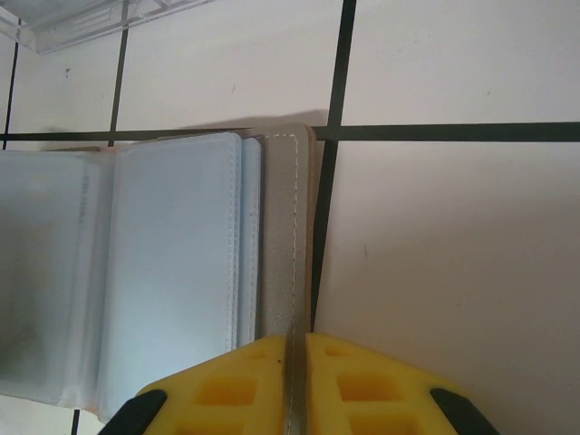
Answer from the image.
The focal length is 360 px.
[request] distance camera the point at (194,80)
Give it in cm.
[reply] 12 cm
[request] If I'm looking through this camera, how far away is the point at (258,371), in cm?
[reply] 7 cm
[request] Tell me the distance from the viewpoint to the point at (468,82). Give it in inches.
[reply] 3 in
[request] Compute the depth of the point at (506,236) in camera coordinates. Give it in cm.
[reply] 7 cm
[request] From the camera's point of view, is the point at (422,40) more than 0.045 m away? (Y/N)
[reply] Y
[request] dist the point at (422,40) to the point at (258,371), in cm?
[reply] 8 cm
